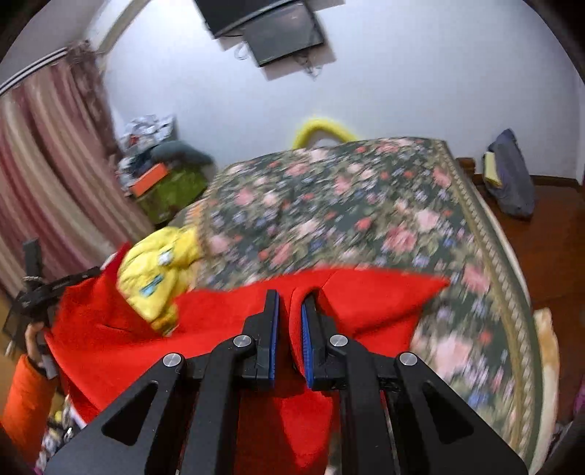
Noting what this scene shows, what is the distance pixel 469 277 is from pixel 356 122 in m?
1.120

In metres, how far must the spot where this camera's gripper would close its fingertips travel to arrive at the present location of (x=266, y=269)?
0.387

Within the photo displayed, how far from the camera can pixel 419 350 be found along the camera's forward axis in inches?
8.08

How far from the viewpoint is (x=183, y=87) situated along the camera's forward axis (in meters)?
1.190

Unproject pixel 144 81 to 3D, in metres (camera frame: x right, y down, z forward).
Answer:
(-1.113, -1.261, 1.175)

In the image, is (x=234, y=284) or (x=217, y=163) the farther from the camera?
(x=217, y=163)

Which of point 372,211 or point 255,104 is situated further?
point 255,104

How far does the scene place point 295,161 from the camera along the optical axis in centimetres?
61.8

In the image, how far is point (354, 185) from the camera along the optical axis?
47.2cm

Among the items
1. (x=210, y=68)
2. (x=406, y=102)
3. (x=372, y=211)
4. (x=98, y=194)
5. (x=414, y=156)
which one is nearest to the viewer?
(x=372, y=211)

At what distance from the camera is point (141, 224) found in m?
1.586

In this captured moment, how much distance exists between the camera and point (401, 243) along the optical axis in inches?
14.44

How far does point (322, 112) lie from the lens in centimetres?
112.4

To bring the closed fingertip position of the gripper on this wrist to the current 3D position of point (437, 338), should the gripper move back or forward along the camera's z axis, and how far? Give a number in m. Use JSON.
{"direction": "forward", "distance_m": 0.078}

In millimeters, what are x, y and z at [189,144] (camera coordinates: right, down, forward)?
(-758, -764, 1546)

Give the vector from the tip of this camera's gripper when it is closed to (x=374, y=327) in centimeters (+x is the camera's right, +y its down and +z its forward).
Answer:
(9.0, 5.1, 7.7)

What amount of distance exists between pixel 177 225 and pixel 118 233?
2.949ft

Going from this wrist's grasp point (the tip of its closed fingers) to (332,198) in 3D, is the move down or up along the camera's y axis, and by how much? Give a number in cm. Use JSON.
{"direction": "up", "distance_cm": 13.5}

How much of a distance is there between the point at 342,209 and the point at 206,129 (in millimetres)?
1401

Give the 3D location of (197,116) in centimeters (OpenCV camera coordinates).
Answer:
(-62.5, -89.2, 134.8)

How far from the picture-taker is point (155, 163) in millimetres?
1282

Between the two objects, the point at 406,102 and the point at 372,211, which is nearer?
the point at 372,211

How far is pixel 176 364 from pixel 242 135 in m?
1.541

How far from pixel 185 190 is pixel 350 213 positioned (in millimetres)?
1445

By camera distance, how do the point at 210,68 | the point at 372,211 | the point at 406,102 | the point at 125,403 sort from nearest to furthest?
the point at 125,403, the point at 372,211, the point at 406,102, the point at 210,68

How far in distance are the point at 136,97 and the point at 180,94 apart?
0.524 metres

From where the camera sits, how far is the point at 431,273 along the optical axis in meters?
0.301
